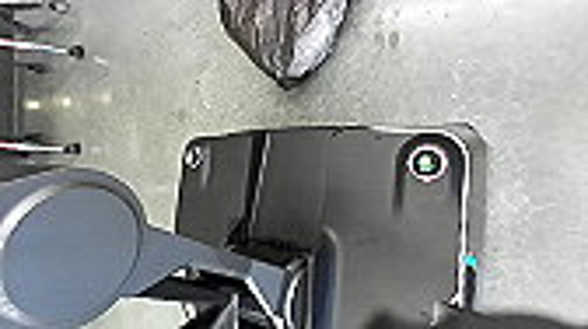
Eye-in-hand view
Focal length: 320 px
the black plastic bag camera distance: 0.777 metres
